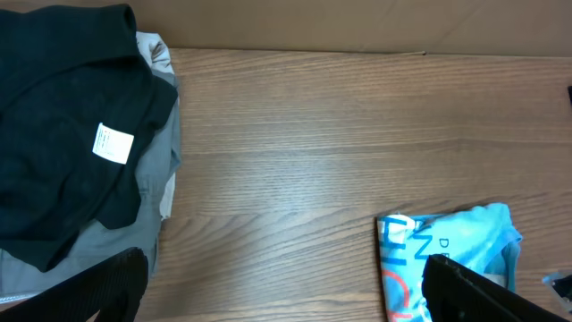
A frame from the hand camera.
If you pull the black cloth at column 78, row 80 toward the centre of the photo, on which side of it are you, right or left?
right

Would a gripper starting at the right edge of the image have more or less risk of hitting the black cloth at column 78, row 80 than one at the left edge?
less

